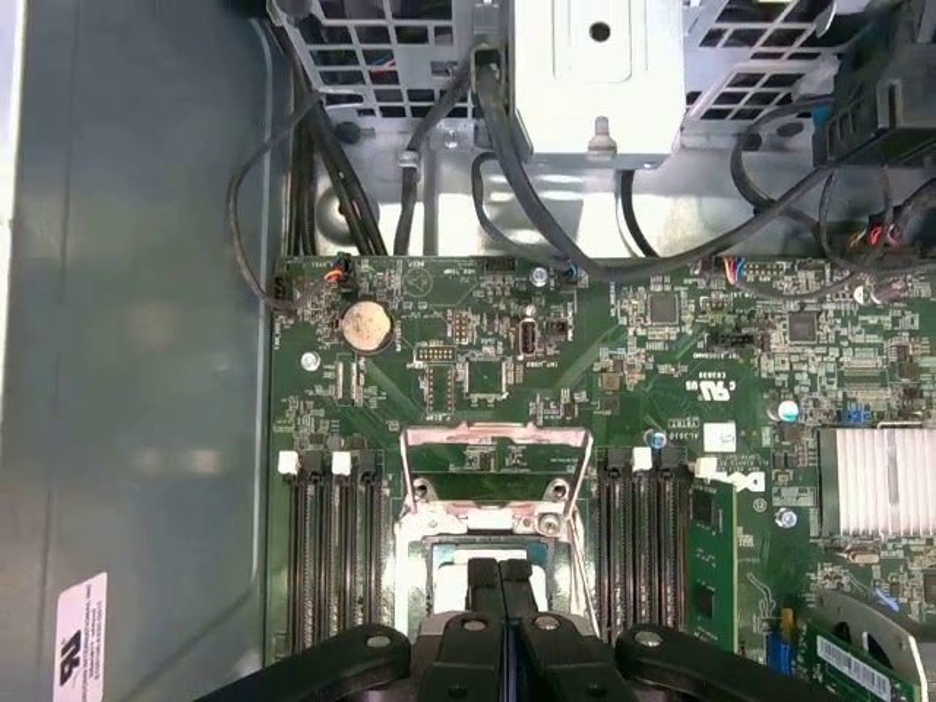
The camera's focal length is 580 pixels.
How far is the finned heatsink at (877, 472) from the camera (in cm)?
22.2
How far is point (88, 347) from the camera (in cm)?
12.0
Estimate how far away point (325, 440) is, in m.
0.237
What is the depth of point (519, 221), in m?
0.257
